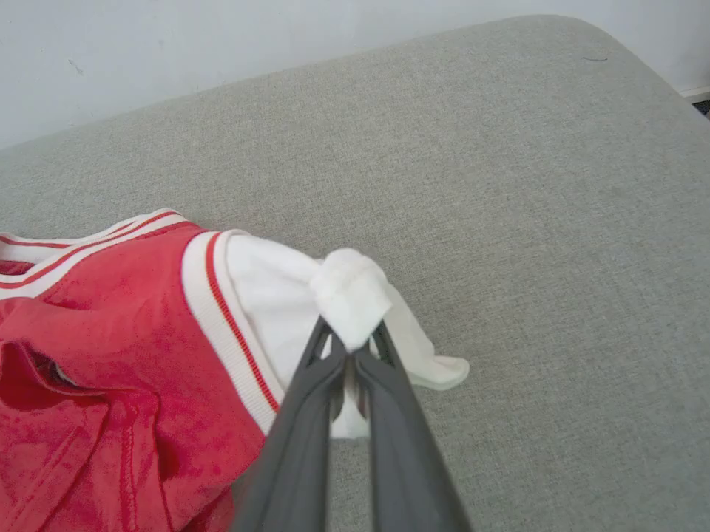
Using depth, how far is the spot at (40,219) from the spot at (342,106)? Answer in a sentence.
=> The straight-line distance between the spot at (40,219) and the spot at (342,106) is 25.3 centimetres.
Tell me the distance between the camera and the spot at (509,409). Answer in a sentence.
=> The distance between the lens and the spot at (509,409) is 18.0 centimetres.
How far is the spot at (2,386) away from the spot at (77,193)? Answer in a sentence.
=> Going straight from the spot at (2,386) to the spot at (77,193) covers 18.6 centimetres.
